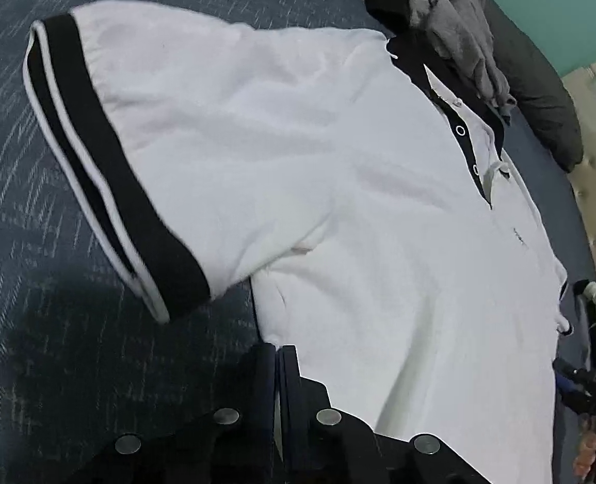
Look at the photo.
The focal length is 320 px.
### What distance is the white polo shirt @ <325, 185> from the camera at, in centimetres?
17.2 centimetres, roughly.

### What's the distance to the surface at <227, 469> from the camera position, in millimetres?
I'd estimate 59 millimetres.

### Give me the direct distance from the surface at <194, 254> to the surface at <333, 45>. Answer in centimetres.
Somewhere around 18.6 centimetres.

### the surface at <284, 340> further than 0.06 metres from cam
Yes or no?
Yes.

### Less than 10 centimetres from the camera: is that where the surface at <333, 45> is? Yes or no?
No.

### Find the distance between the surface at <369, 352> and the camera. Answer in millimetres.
Around 159 millimetres.

